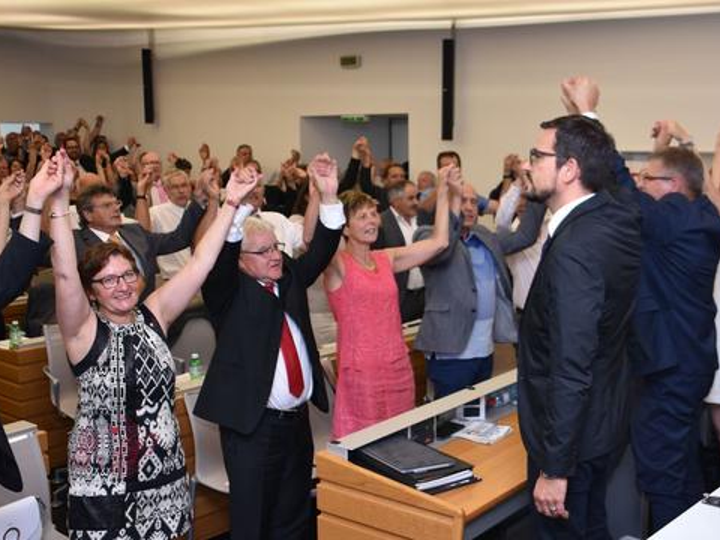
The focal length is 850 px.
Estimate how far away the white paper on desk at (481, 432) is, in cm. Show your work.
Opposite edges: (452, 435), (510, 427)
Physical size ≈ 21.9 cm
Size in the image = √((510 - 452)² + (435 - 427)²) = 59 px
Distance = focal length · physical size / size in the image = 850 · 21.9 / 59 = 315.5 cm
